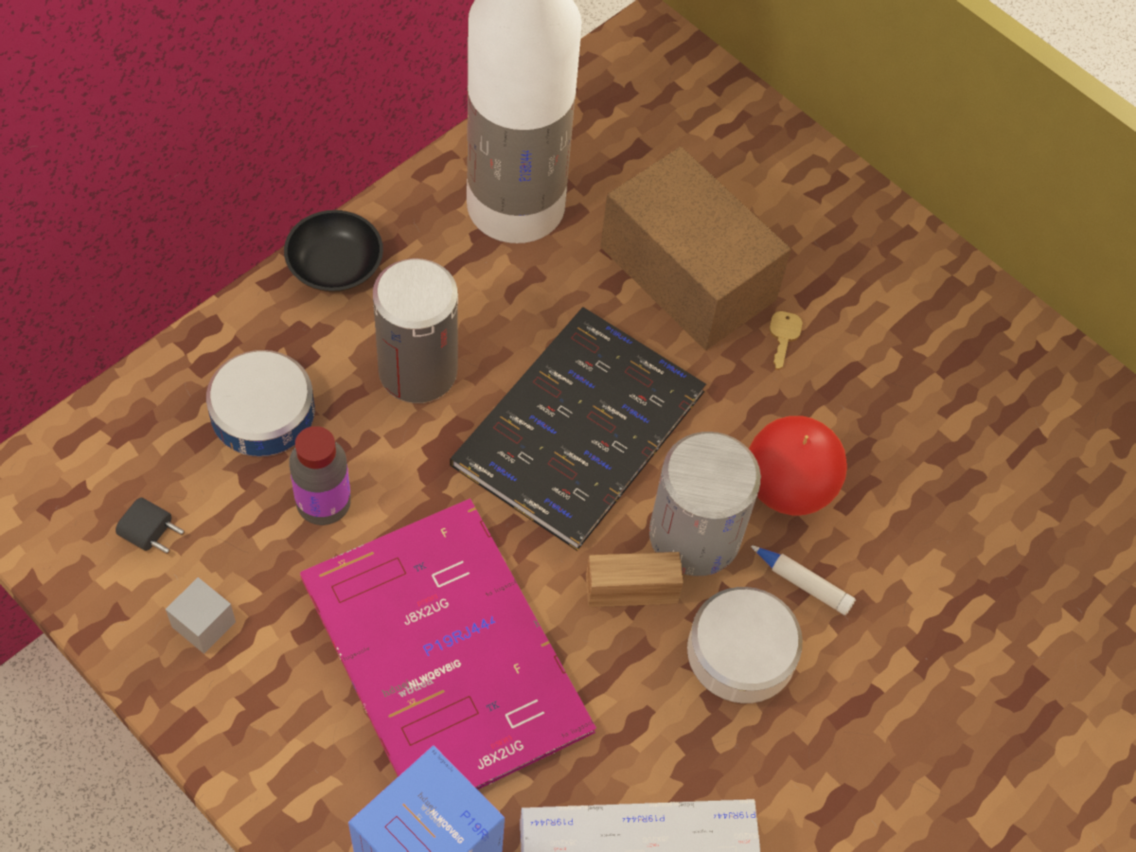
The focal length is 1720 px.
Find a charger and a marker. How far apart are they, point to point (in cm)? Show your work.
Charger: pixel (146, 524), depth ≈ 134.1 cm
Marker: pixel (807, 580), depth ≈ 135.4 cm
Offset in the image plane ≈ 51.9 cm
Depth offset = 135.4 − 134.1 = 1.3 cm
Total distance = √(offset in the image plane² + depth offset²) = √(51.9² + 1.3²) = 51.9 cm
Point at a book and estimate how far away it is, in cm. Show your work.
Pixel: (578, 427)
Edges: (520, 378), (638, 473)
Size in pixels = √((638 − 520)² + (473 − 378)²) = 151 px
Actual size ≈ 12.9 cm
Depth = focal length × actual size / size in pixels = 1720 × 12.9 / 151 = 146.9 cm
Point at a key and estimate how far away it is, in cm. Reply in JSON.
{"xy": [784, 333], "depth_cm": 148.2}
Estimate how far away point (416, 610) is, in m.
1.33
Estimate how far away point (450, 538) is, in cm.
136.0
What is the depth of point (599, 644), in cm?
133.4
